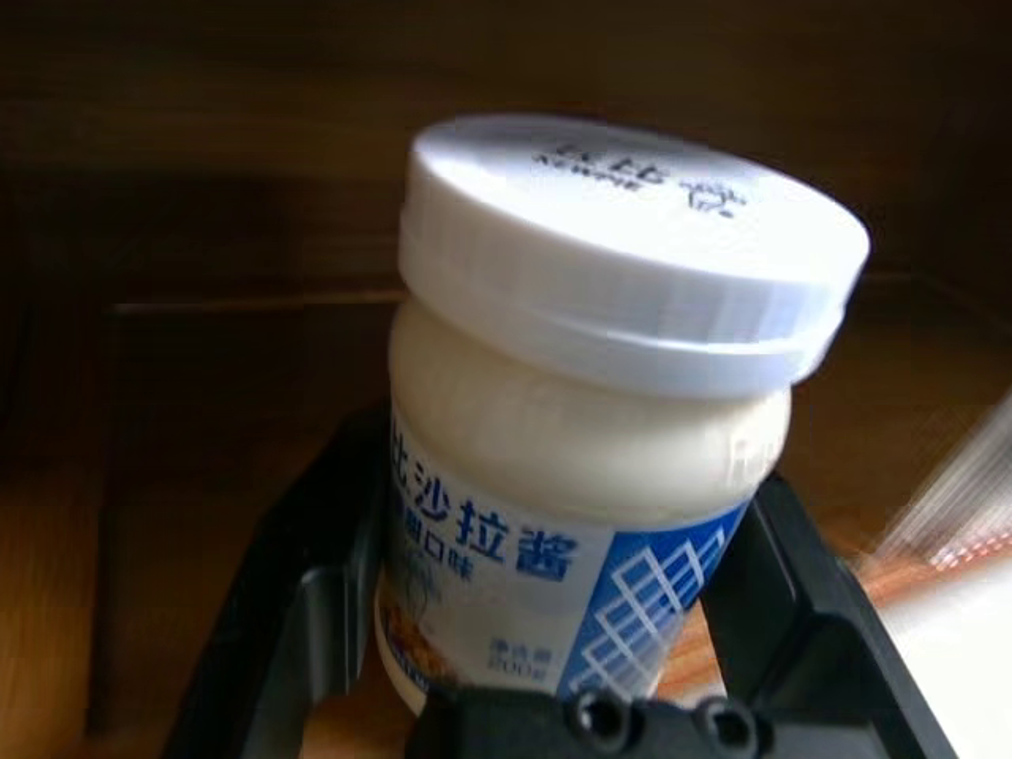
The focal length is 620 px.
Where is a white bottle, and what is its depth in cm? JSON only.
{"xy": [626, 293], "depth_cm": 5.4}
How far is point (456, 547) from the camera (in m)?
0.073
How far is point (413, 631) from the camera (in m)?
0.086
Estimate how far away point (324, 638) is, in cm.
7.1
